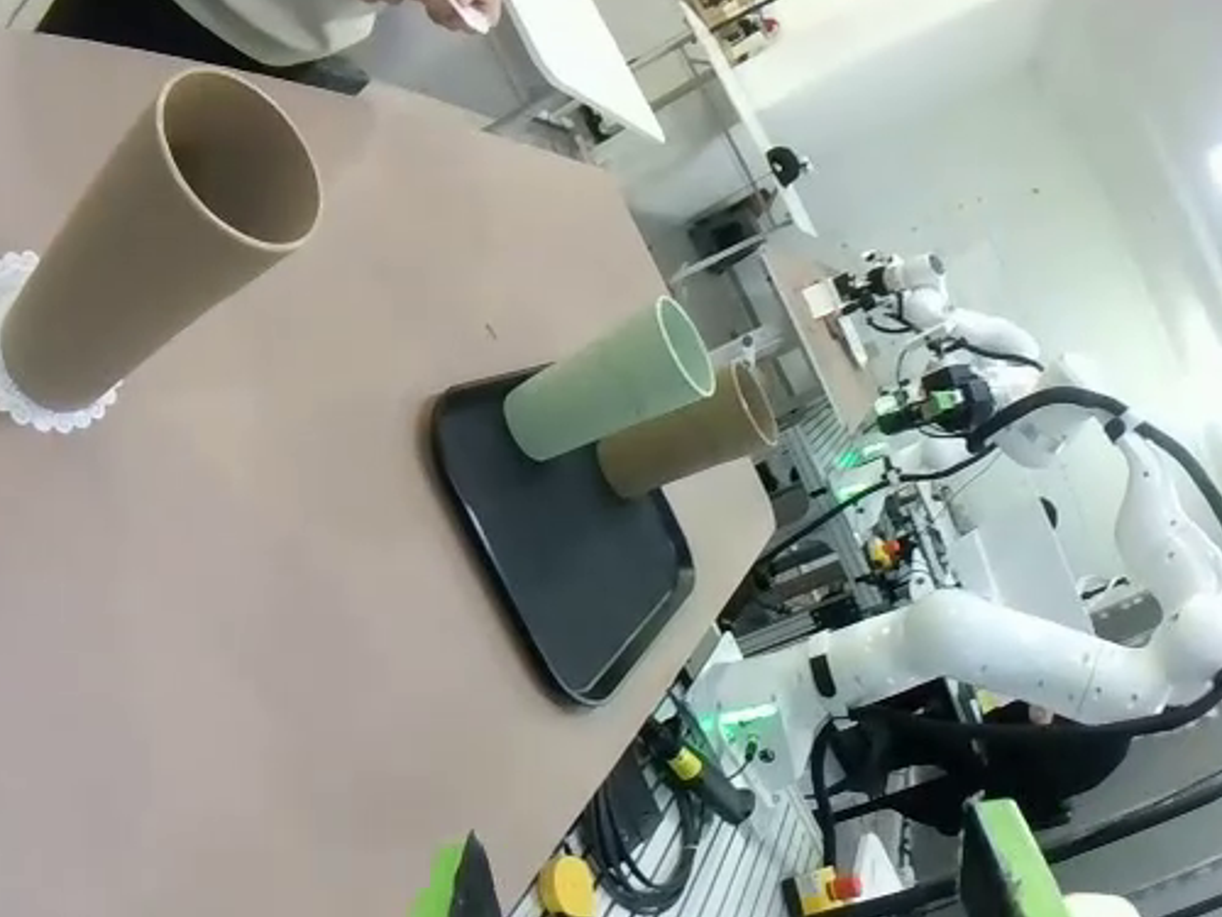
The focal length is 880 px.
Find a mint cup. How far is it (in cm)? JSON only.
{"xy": [641, 372], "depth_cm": 64.8}
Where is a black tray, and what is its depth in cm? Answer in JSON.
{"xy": [587, 568], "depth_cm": 74.0}
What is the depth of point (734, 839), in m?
1.075
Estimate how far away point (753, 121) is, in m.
3.638
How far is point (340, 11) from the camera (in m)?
0.707
